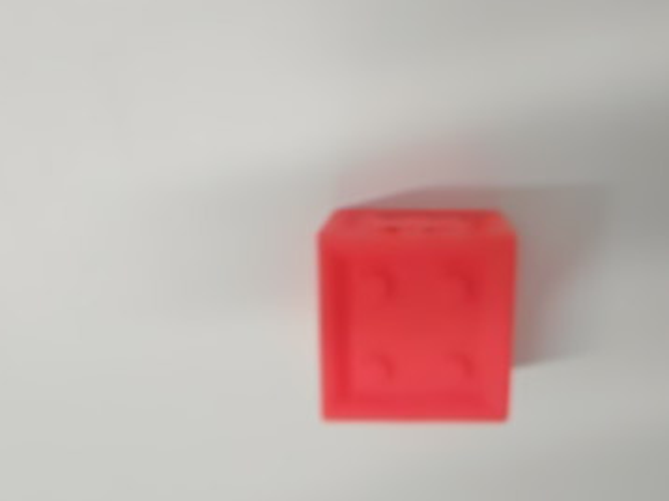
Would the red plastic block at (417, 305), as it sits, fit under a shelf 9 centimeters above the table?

yes

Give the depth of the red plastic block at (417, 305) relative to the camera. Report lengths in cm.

25.8

